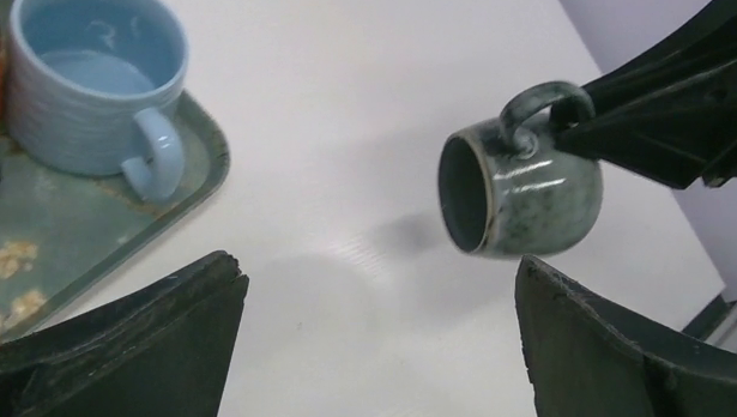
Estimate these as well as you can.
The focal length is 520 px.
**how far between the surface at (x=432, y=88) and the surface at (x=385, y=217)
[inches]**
about 7.3 inches

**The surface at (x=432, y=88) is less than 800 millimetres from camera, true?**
yes

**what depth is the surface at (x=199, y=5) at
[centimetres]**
about 45.5 centimetres

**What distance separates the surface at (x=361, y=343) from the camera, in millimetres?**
about 401 millimetres

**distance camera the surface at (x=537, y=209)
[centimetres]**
about 29.6 centimetres

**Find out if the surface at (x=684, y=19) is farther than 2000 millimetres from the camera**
no

